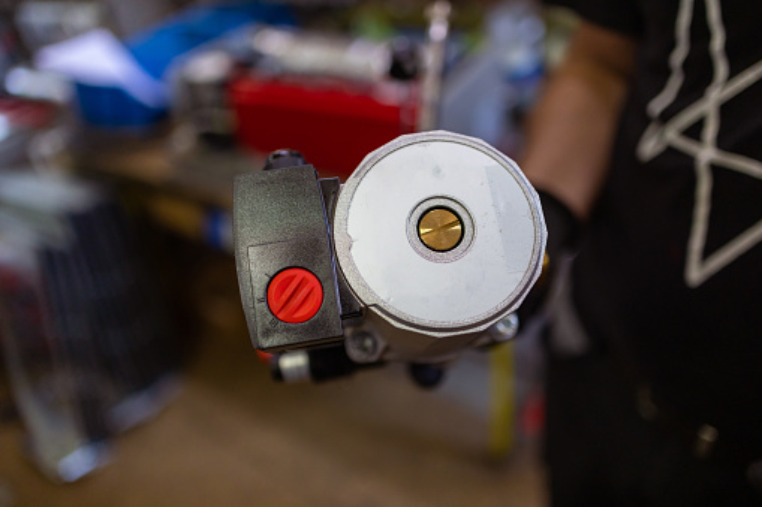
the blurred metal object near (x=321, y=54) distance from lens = 81.4 cm
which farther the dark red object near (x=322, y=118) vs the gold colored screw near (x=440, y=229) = The dark red object
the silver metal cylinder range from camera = 28.6 cm
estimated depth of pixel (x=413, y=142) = 29.5 cm
